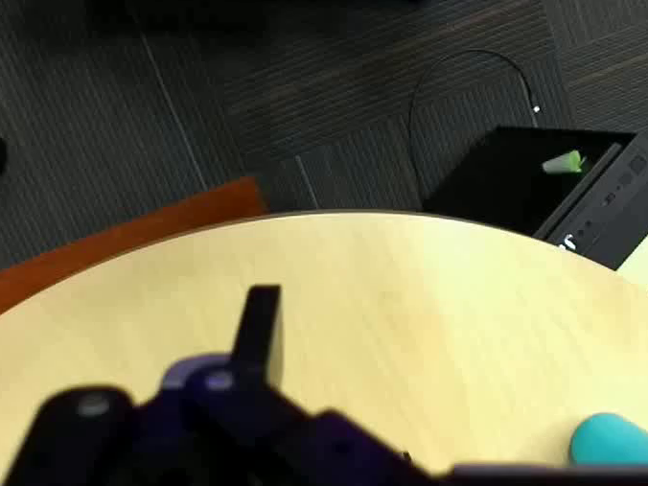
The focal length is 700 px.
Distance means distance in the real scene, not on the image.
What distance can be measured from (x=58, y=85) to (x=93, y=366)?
0.739m

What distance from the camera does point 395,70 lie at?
3.986ft

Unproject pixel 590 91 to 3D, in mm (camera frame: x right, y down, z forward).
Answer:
(481, -273, 1255)

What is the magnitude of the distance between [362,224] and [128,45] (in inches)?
29.75

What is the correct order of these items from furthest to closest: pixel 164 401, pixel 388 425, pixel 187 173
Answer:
pixel 187 173
pixel 388 425
pixel 164 401

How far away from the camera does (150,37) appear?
3.816 feet

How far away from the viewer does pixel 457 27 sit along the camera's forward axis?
121.1cm

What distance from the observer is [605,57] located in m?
1.245

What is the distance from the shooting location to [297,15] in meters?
1.182

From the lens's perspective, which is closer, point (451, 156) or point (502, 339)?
point (502, 339)

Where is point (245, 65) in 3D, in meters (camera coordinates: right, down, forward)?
(-0.132, -0.300, 1.188)

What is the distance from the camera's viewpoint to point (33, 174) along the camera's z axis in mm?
1187

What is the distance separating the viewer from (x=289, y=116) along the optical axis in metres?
1.211

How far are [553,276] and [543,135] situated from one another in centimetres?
48.3

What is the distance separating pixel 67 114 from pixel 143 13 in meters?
0.209

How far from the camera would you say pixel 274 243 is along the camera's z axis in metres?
0.564

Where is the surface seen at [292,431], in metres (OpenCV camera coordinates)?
(-0.004, 0.026, 0.096)

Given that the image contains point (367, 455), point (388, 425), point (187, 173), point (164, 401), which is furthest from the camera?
point (187, 173)

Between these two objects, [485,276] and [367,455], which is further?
[485,276]

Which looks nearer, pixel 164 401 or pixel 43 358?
pixel 164 401

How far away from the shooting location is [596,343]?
2.027 feet

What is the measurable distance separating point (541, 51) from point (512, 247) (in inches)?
30.00

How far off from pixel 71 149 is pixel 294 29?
426 mm
